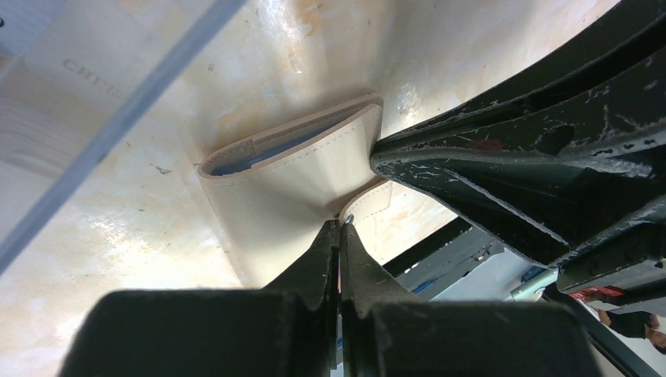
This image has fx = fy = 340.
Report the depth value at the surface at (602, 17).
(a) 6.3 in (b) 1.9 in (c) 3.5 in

c

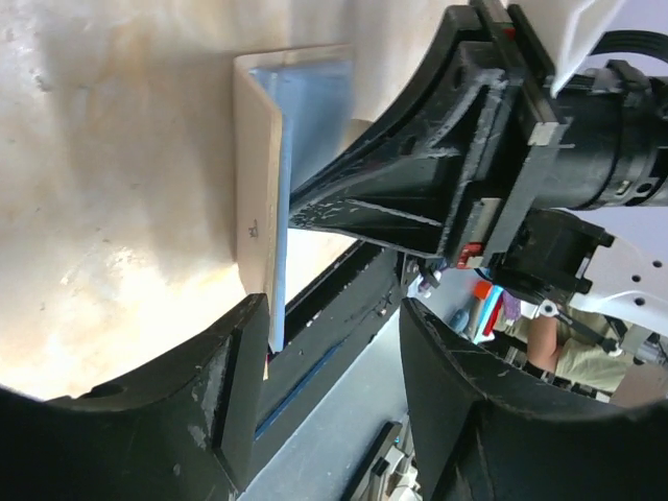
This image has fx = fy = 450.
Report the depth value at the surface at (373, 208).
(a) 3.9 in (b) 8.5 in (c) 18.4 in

b

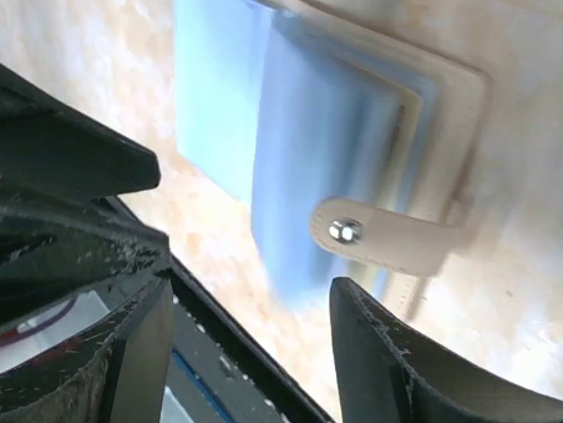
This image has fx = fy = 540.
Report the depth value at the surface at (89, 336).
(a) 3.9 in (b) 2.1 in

a

